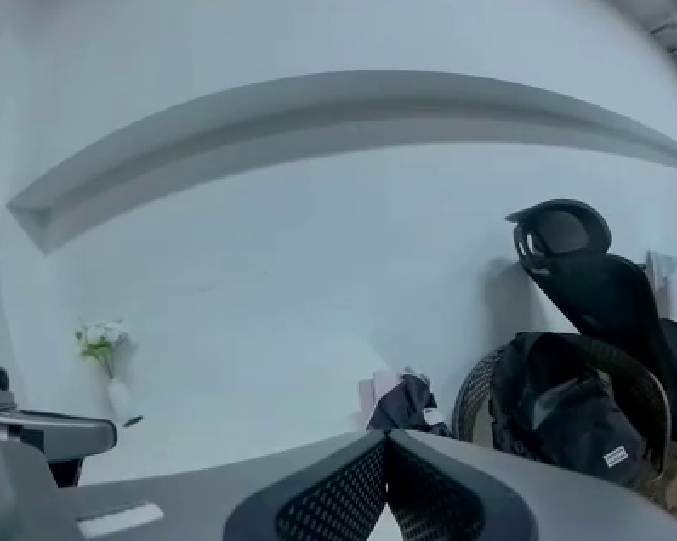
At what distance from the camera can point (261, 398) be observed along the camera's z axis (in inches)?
22.64

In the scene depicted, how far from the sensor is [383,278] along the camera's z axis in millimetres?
726

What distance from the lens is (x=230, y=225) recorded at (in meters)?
0.71

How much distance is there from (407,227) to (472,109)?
0.54m

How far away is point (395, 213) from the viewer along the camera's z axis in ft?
2.44

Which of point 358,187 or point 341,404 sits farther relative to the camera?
point 358,187

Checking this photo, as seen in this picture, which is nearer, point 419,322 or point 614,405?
point 614,405

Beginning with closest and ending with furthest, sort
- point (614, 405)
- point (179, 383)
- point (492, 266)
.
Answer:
point (614, 405), point (179, 383), point (492, 266)

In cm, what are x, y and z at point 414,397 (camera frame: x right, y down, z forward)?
(8.2, 14.2, 25.5)

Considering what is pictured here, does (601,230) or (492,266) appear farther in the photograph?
(492,266)

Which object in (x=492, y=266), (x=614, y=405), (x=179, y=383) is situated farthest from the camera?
(x=492, y=266)

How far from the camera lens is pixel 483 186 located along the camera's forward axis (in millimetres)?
776

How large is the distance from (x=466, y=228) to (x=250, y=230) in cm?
64.8

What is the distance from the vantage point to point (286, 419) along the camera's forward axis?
20.40 inches

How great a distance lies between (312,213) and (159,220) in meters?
0.44

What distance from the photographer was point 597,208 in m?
0.83

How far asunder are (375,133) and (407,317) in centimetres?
57.2

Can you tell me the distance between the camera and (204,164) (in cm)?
71.3

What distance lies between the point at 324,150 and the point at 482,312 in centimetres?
70.3

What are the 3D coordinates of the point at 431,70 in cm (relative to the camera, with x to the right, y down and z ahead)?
(23.4, -57.6, 61.5)

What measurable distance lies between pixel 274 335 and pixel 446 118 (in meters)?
0.89

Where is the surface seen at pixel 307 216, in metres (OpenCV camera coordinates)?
(-0.088, -0.149, 0.723)

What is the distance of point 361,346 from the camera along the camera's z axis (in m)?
0.71
